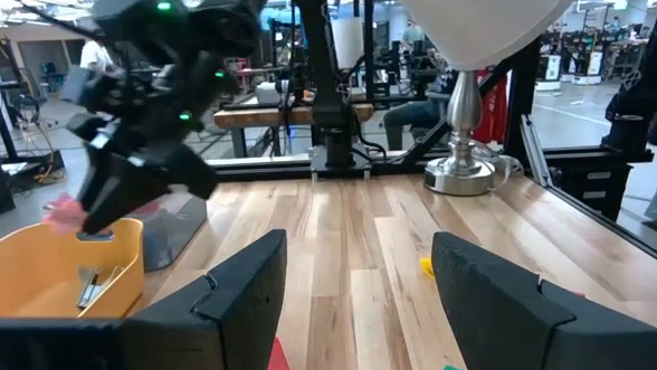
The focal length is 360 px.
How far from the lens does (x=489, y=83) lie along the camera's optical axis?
2.286 ft

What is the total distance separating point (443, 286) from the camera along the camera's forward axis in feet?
0.32

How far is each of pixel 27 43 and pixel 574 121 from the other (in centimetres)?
544.3

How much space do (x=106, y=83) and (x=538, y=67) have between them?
76.0 centimetres

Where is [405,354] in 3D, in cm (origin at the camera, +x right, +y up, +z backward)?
(7.1, -15.7, -33.1)

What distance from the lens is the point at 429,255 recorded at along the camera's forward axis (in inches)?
19.28

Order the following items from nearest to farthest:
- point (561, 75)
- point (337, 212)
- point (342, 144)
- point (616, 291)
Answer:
point (616, 291), point (337, 212), point (342, 144), point (561, 75)

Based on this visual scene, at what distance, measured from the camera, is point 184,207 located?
545 millimetres

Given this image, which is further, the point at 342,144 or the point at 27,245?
the point at 342,144

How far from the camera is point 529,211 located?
58.9cm

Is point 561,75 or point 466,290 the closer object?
point 466,290

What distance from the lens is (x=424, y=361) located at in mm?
322

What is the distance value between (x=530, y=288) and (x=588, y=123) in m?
4.04

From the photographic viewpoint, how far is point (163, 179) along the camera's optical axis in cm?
33.9

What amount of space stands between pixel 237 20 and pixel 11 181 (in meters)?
3.79

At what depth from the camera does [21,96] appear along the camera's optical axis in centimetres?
362.4

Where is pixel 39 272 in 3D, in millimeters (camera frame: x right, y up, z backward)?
(-345, -104, -426)

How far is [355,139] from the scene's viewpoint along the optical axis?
887 millimetres

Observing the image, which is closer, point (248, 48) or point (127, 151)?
point (127, 151)

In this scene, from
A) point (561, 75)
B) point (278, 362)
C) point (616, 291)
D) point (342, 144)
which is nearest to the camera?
point (278, 362)

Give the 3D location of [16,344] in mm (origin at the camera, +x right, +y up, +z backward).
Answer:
(-30, -15, -34)

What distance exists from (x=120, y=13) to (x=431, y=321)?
407 millimetres

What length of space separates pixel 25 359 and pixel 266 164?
831 millimetres
